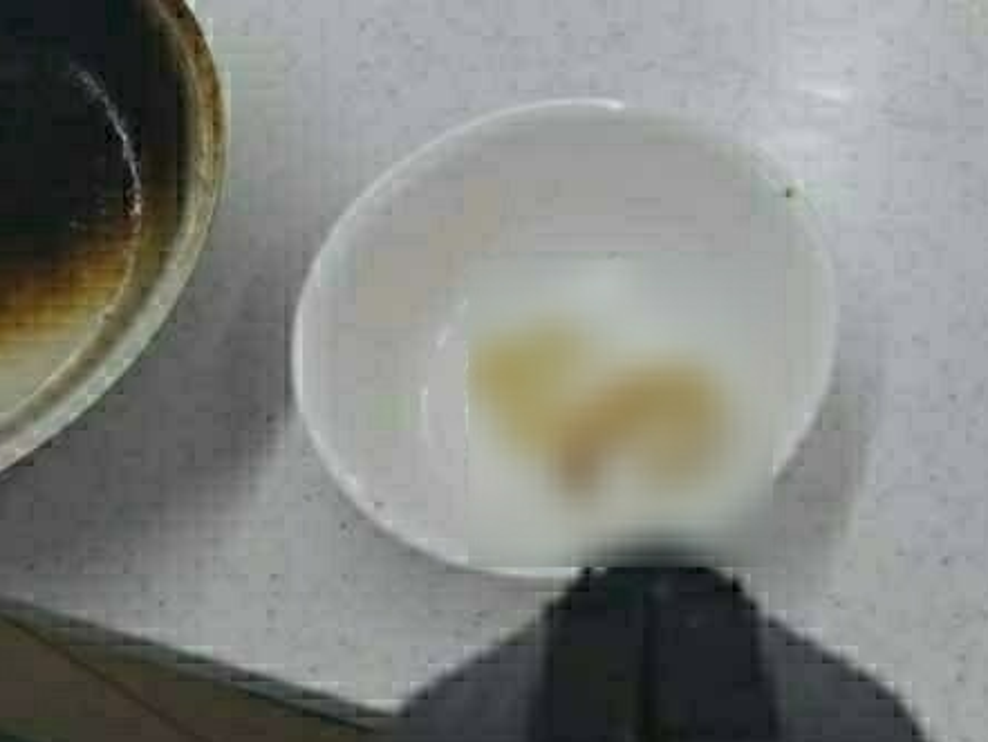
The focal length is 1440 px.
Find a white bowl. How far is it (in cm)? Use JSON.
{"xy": [614, 214], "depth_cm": 40.7}
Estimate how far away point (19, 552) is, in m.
0.404
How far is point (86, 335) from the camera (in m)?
0.411
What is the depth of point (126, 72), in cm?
42.7
